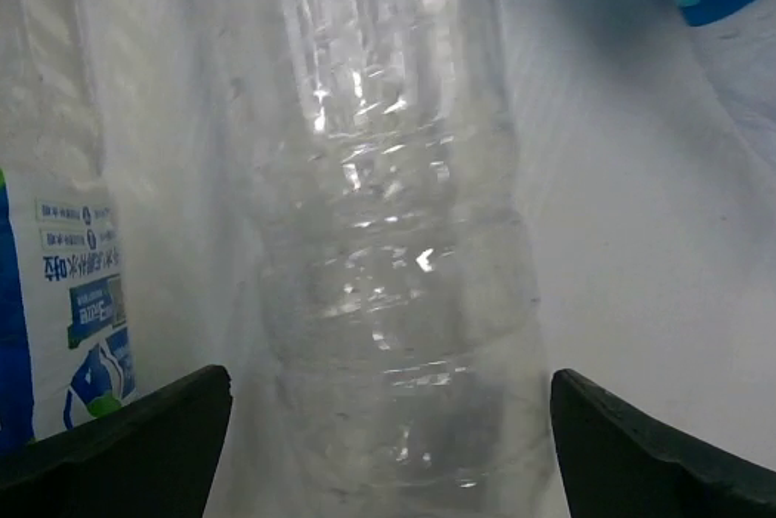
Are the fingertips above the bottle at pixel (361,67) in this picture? No.
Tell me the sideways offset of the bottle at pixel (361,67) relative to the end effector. Roughly 0.008 m left for the bottle at pixel (361,67).
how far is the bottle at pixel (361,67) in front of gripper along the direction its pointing 0.072 m ahead.
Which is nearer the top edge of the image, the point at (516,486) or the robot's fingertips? The robot's fingertips are nearer the top of the image than the point at (516,486).
